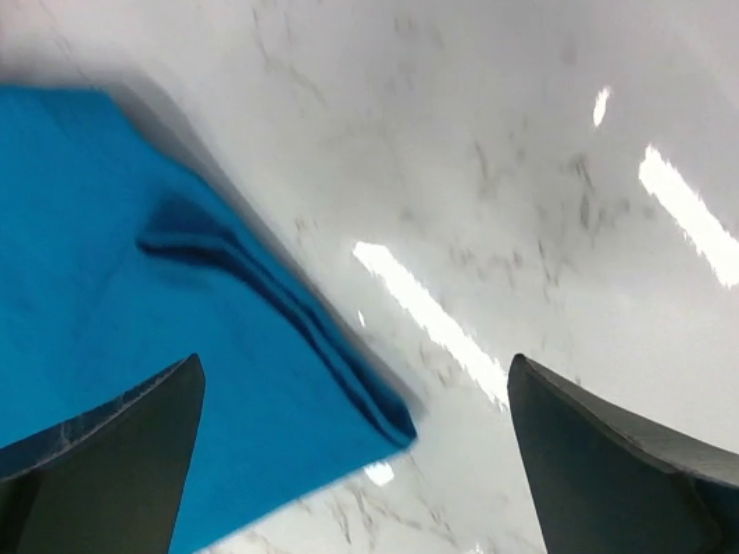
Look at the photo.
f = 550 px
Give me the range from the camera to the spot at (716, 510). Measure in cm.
6.3 centimetres
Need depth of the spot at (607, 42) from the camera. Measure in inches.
5.9 inches
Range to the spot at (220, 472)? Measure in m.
0.256 metres
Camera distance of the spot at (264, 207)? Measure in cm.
19.8 centimetres
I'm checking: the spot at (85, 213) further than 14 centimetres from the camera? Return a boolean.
true
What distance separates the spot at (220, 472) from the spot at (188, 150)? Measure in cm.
15.2 centimetres
